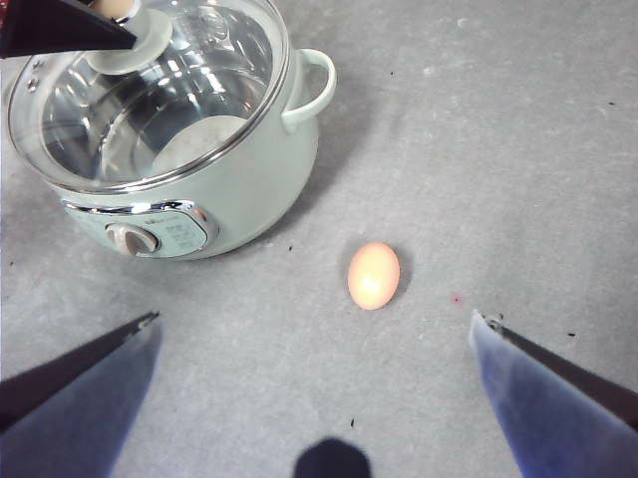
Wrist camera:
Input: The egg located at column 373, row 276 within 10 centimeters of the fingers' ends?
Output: No
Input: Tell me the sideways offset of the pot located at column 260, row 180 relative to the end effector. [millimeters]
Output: Left: 53 millimeters
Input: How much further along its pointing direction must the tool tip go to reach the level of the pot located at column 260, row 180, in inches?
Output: 9.5 inches
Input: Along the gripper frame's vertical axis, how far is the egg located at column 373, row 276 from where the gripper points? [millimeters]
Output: Down: 90 millimeters
